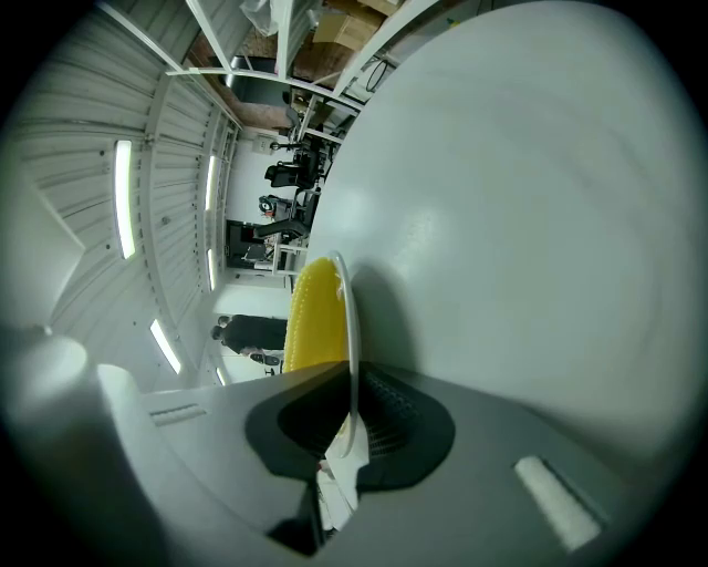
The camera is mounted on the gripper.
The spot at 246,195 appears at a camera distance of 4.02 m.
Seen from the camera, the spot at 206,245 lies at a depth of 3.27 m.
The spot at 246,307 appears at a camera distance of 4.03 m.
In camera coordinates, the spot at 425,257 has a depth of 0.09 m.
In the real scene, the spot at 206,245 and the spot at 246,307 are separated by 1.92 m, point to point.
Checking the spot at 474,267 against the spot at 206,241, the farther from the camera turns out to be the spot at 206,241.
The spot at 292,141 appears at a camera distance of 2.49 m.
